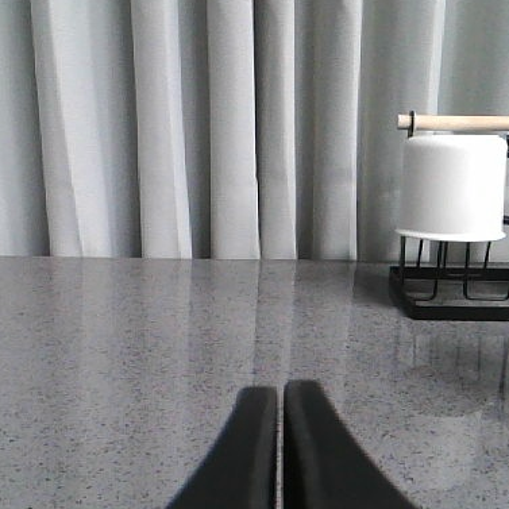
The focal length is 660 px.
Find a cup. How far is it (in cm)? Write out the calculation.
Pixel: (451, 199)
Edge pixels: (471, 135), (471, 240)
Apparent size = 240 - 135 = 105 px
True size: about 8.7 cm
Distance from the camera = focal length * true size / apparent size = 660 * 8.7 / 105 = 54.7 cm
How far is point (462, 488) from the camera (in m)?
0.35
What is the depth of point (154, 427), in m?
0.40
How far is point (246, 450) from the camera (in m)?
0.09
